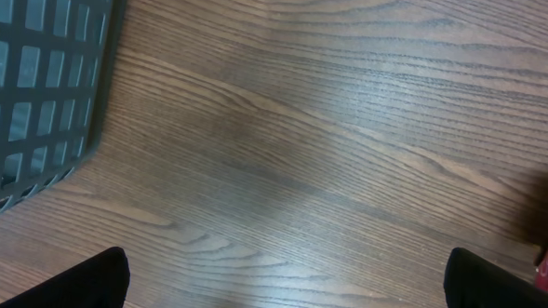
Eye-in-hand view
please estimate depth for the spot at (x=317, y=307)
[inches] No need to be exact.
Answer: Roughly 13 in from the viewpoint.
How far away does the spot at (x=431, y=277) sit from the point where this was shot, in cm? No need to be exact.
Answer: Looks like 32 cm.
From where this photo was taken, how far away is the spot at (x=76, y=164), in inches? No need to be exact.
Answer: Close to 11 in.
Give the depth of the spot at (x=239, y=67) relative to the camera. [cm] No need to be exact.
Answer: About 30 cm.
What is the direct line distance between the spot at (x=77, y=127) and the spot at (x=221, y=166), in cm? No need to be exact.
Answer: It comes to 13 cm.
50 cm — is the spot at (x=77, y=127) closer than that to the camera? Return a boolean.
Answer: true
